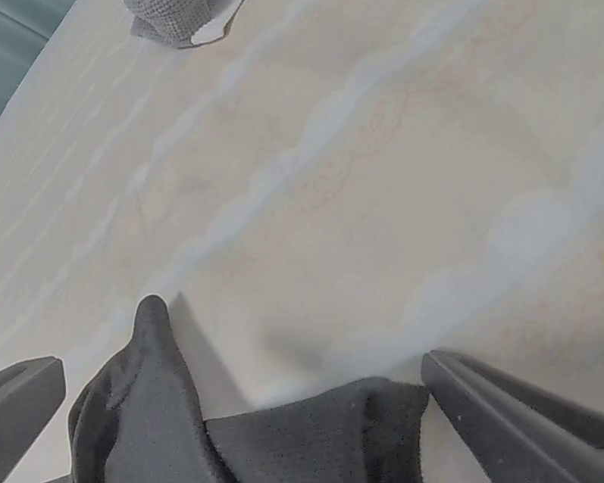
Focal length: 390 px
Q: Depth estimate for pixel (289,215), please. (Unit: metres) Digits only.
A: 0.145
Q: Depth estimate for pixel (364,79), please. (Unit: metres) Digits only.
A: 0.141
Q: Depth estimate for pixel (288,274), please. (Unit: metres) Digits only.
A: 0.137
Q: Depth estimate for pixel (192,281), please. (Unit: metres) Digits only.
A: 0.166
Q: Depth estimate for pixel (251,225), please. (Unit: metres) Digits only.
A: 0.155
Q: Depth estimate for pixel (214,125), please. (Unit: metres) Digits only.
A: 0.192
